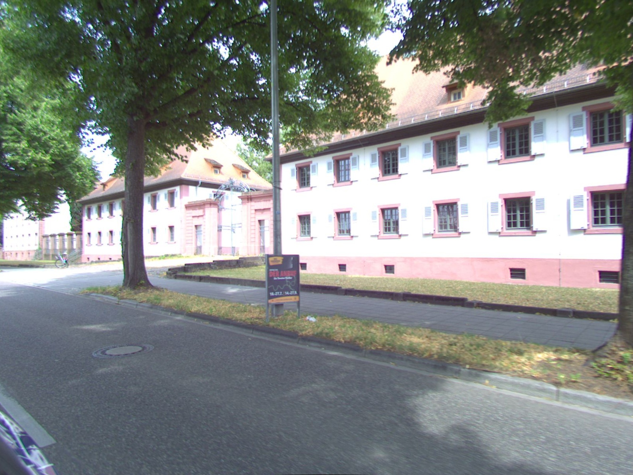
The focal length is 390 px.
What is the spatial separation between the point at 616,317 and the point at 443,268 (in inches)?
447

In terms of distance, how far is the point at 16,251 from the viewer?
227 ft

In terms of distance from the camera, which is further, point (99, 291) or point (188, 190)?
point (188, 190)

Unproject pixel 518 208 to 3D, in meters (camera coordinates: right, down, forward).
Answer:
(10.18, -1.41, 19.61)

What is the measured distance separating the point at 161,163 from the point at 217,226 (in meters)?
13.4

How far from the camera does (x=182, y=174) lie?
33308 mm

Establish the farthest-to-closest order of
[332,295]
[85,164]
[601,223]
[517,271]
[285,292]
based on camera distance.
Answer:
[85,164], [517,271], [601,223], [285,292], [332,295]

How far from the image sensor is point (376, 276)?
57.0ft

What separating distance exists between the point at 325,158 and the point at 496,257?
1107 cm

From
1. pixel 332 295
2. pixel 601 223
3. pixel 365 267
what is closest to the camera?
pixel 332 295

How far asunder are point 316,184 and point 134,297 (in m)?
15.0

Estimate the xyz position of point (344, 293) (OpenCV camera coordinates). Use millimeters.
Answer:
(764, 1454, 10517)

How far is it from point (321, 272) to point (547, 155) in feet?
42.1

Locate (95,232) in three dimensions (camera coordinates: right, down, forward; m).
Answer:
(-25.61, -0.61, 46.47)

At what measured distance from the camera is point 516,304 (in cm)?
789

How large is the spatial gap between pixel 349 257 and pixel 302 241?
3.71m

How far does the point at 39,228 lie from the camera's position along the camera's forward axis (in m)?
60.9

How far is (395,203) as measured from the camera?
20.0 metres

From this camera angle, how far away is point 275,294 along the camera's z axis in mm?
10680

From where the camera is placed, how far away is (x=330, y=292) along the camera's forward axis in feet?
35.6

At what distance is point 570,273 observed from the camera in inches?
584

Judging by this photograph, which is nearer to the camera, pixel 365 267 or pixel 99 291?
pixel 99 291
